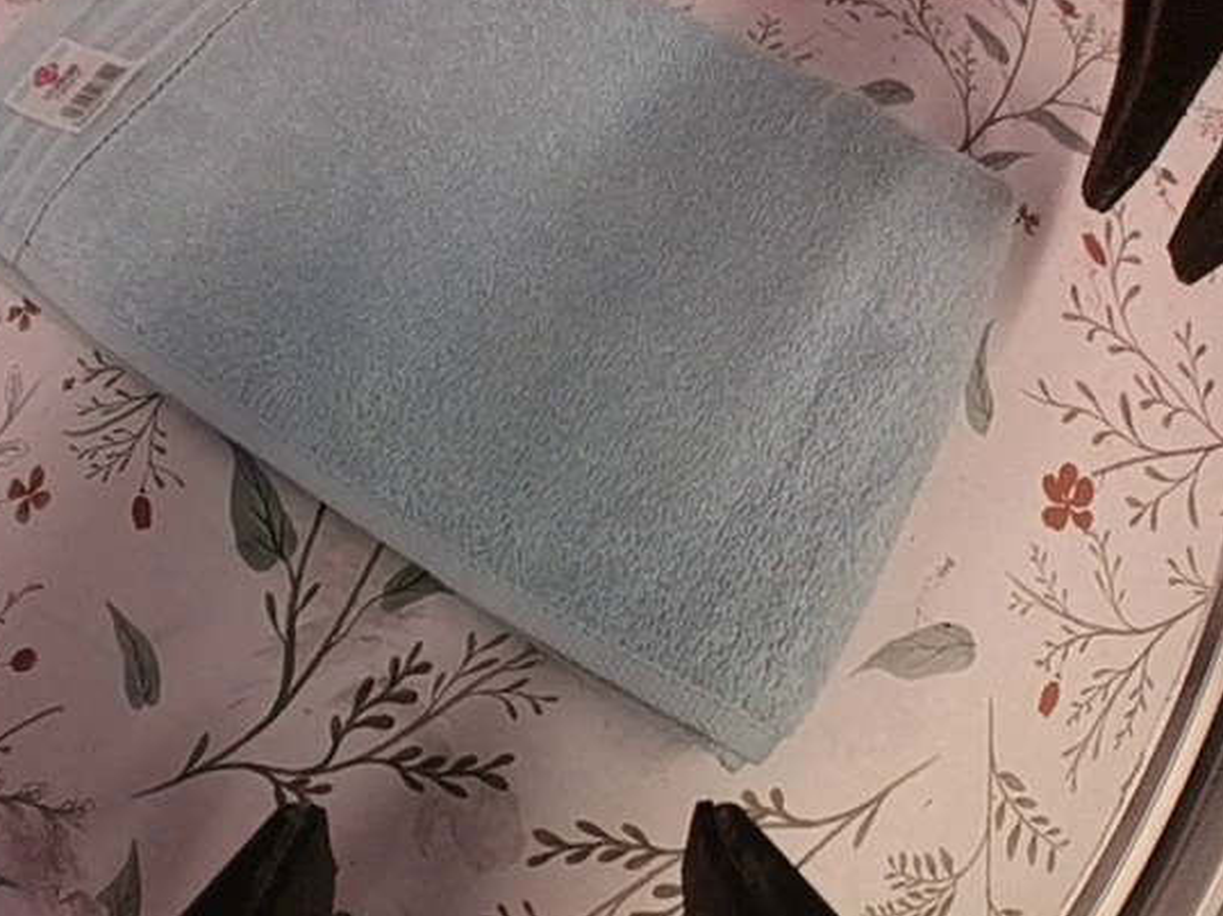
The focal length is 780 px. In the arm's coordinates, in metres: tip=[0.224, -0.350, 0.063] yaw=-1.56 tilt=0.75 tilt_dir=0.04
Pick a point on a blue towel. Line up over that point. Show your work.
Blue towel: pixel (576, 292)
Spot straight below the gripper: (518, 788)
Offset right in the image ≈ 0.014 m
Offset up in the image ≈ 0.105 m
Image right, in the arm's axes = (cos(yaw), sin(yaw)) = (cos(-1.56), sin(-1.56)) = (0.011, -1.000)
Image up, in the arm's axes = (-sin(yaw), cos(yaw)) = (1.000, 0.011)
Move = offset right × image right + offset up × image up = 0.014 × (0.011, -1.000) + 0.105 × (1.000, 0.011) = (0.105, -0.013) m
New position = tip + move = (0.224, -0.350) + (0.105, -0.013) = (0.329, -0.363) m
Distance to move = √(0.105² + (-0.013)²) = 0.106 m
Lined up before the move (within 0.02 m)? 0.106 ≥ 0.02, so no
